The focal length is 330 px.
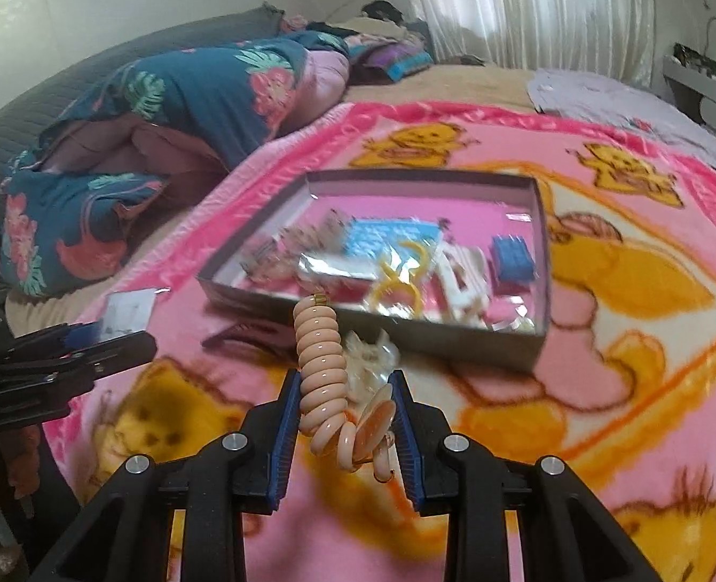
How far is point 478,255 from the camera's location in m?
0.24

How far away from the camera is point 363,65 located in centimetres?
107.9

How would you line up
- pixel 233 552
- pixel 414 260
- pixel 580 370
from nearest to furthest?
pixel 233 552, pixel 580 370, pixel 414 260

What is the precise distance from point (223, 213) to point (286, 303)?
1.029ft

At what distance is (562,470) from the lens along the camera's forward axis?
59mm

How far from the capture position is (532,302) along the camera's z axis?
0.23m

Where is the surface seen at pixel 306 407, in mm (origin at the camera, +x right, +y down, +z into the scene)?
(-19, 43, 115)

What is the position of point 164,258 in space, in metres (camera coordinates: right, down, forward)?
(-0.289, -0.050, 0.427)

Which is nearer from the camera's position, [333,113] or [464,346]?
[464,346]

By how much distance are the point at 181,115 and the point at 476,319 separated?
556mm

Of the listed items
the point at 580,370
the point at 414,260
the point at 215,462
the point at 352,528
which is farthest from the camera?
the point at 414,260

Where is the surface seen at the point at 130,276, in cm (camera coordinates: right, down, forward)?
(-33.9, -2.4, 40.3)

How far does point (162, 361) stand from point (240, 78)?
1.719 ft

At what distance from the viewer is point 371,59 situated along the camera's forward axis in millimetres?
1078

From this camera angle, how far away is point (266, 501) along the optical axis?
59mm

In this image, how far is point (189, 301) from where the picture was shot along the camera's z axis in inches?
12.89

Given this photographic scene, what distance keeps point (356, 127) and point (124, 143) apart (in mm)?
519

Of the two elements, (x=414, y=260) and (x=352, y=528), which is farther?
(x=414, y=260)

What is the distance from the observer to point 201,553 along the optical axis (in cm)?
3.8

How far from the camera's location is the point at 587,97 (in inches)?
27.07

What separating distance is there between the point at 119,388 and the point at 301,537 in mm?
232

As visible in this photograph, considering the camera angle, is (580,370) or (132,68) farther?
(132,68)

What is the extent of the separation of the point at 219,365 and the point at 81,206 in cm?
43.6
